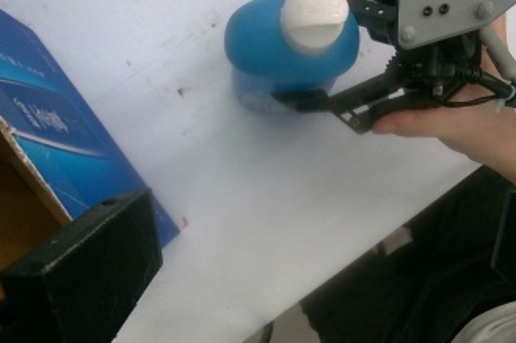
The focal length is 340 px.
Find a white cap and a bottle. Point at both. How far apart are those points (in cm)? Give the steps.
White cap: pixel (312, 19), depth: about 17.0 cm
Bottle: pixel (290, 36), depth: about 18.1 cm
Gap across the image: about 1.2 cm
Depth gap = 18.1 - 17.0 = 1.1 cm
Straight-line distance = sqrt(gap across the image^2 + depth gap^2) = sqrt(1.2^2 + 1.1^2) = 1.6 cm
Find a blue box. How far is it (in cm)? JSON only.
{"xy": [72, 162], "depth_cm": 23.4}
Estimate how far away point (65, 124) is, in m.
0.258
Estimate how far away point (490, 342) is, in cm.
46.2
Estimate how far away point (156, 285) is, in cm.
36.1
